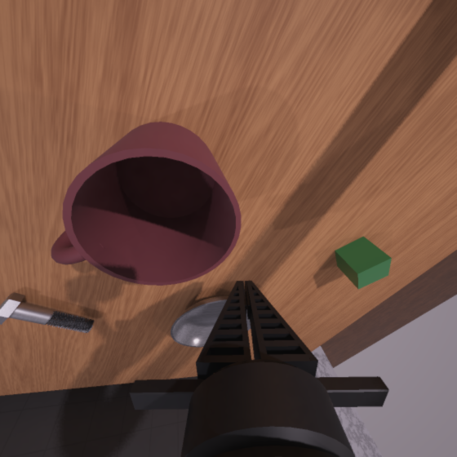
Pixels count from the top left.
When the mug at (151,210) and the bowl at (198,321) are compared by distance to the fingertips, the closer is the mug.
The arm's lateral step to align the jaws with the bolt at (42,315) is 215 millimetres left.
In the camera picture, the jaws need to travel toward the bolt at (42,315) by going down.
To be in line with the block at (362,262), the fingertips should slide 165 millimetres right.
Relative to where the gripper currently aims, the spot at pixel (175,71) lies 48 millimetres left and 157 millimetres up.
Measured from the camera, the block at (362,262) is 243 millimetres away.
